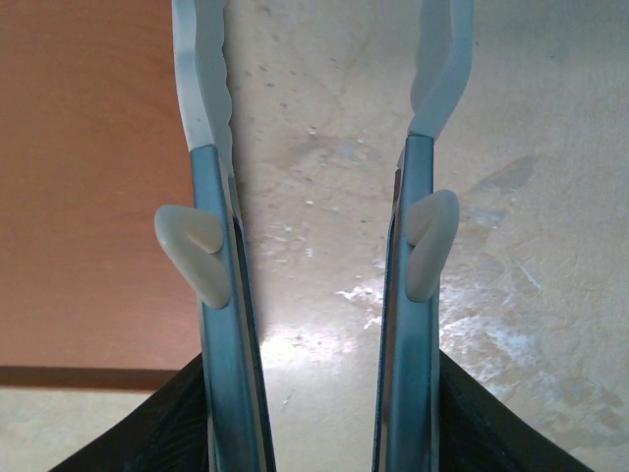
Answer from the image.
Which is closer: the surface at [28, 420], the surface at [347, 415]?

surface at [347, 415]

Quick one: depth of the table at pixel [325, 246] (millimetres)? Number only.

209

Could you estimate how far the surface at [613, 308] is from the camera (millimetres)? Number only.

194

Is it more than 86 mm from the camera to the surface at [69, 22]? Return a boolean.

True

